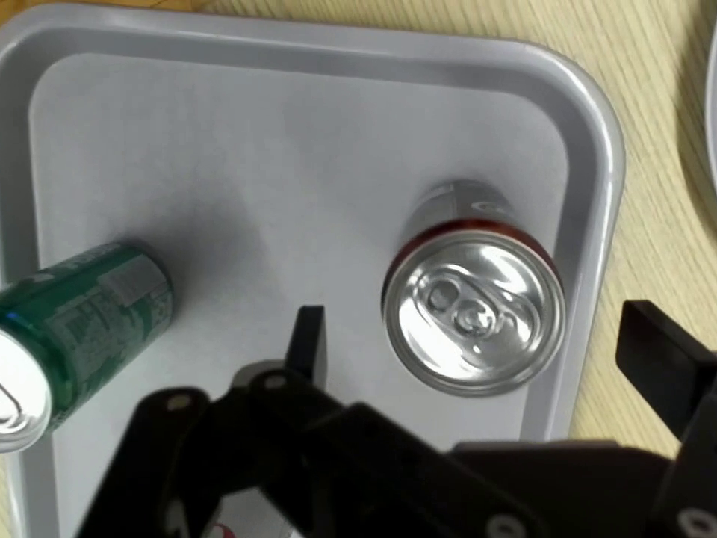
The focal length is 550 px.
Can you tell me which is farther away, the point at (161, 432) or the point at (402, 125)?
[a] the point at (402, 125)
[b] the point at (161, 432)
[a] the point at (402, 125)

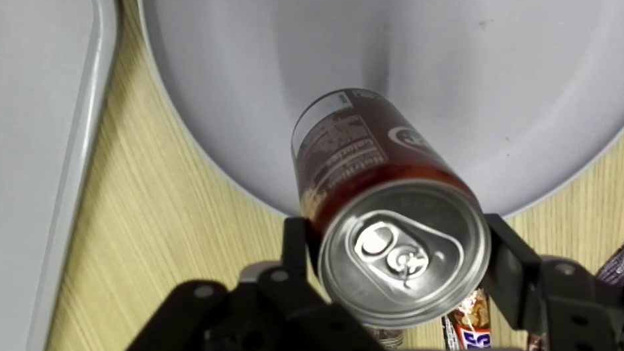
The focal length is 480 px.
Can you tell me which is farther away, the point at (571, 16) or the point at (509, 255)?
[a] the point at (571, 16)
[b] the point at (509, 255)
[a] the point at (571, 16)

